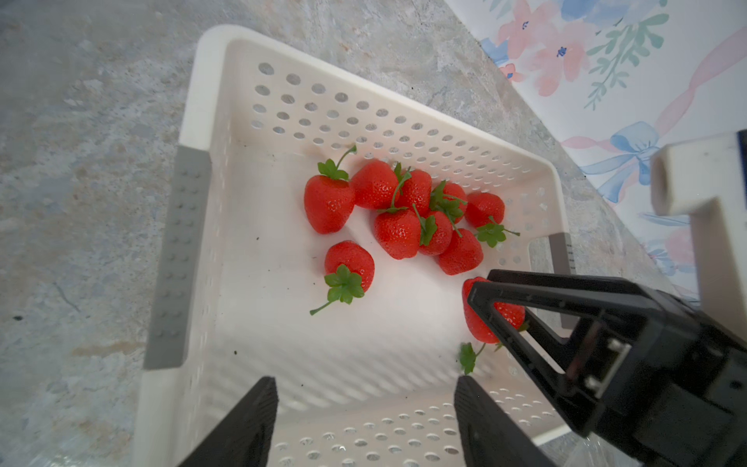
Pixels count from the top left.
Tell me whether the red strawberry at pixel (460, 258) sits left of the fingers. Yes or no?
No
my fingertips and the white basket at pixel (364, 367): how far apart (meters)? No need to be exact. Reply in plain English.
Straight-line range from the fingertips to the white basket at pixel (364, 367): 0.12 m.
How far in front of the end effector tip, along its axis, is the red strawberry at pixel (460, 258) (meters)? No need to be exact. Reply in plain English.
Looking down the gripper's axis, the fingertips are behind the red strawberry at pixel (460, 258) by 0.15 m.
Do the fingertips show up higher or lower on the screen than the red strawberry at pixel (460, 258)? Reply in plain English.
The fingertips are lower in the photo.
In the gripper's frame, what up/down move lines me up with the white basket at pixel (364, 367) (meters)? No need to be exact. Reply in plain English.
The TCP, moving up or down in the tool frame to center on the white basket at pixel (364, 367), needs to go 0.09 m down.
